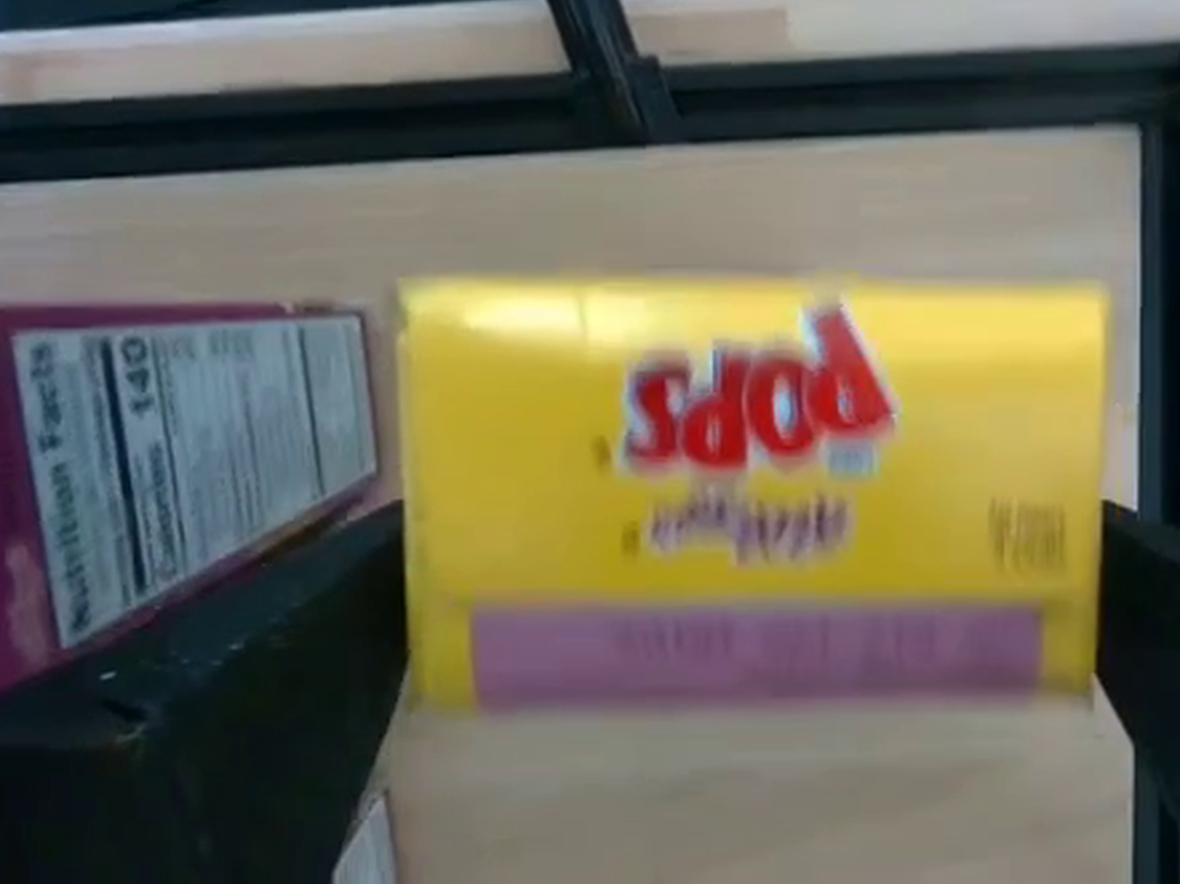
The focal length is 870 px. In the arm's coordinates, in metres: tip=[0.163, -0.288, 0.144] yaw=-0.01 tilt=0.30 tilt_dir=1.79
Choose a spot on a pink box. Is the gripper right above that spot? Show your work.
Pink box: at (102, 482)
Spot straight below the gripper: (767, 547)
Error right in the image ≈ -0.082 m
Error up in the image ≈ 0.008 m
Image right, in the arm's axes = (cos(yaw), sin(yaw)) = (cos(-0.01), sin(-0.01)) = (1.000, -0.010)
Image up, in the arm's axes = (-sin(yaw), cos(yaw)) = (0.010, 1.000)
Move = error right · image right + error up · image up = -0.082 · (1.000, -0.010) + 0.008 · (0.010, 1.000) = (-0.082, 0.009) m
Goal = tip + move = (0.163, -0.288) + (-0.082, 0.009) = (0.081, -0.279) m
Distance to move = √((-0.082)² + 0.009²) = 0.082 m
Lined up (within 0.02 m)? 0.082 ≥ 0.02, so no
